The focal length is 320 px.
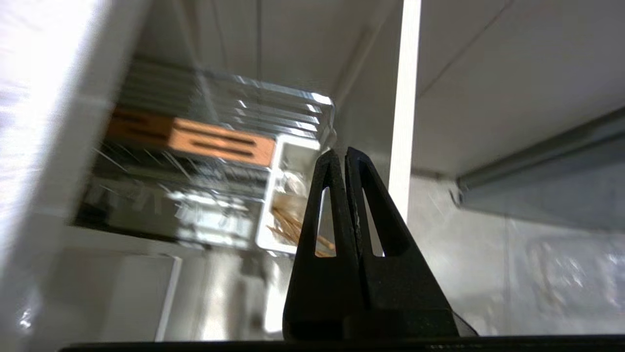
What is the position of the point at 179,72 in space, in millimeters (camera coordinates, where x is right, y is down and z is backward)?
(-220, -184, -526)

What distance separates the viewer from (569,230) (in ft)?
3.750

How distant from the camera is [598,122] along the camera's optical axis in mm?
610

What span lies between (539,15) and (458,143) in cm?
40.2

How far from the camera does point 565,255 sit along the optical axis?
1136 mm

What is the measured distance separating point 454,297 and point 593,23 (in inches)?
35.68

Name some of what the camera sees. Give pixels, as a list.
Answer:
- rack (273, 105)

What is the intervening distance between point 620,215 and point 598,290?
1.245 feet

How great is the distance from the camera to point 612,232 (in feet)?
3.742

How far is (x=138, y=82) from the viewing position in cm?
50.7

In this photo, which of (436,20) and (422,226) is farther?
(422,226)

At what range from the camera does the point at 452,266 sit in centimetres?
108.9

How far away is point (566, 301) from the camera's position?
1.126 meters

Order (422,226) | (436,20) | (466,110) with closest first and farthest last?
(436,20)
(466,110)
(422,226)

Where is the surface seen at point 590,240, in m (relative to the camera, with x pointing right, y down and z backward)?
(1.025, 0.211, -1.148)

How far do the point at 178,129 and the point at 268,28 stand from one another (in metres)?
0.207

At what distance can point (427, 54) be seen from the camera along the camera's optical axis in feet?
1.678

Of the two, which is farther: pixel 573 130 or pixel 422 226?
pixel 422 226
